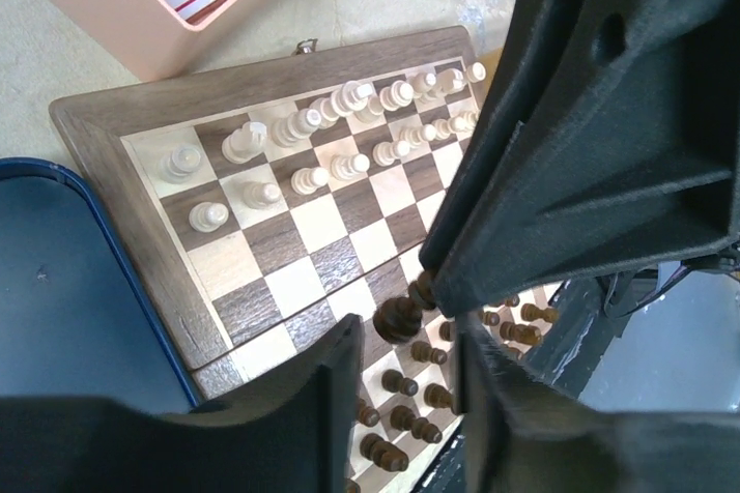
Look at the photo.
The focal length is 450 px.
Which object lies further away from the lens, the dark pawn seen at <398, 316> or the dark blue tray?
dark blue tray
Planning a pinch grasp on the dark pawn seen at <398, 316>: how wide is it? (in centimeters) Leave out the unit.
1.6
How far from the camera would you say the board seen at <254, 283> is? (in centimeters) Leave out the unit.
25.3
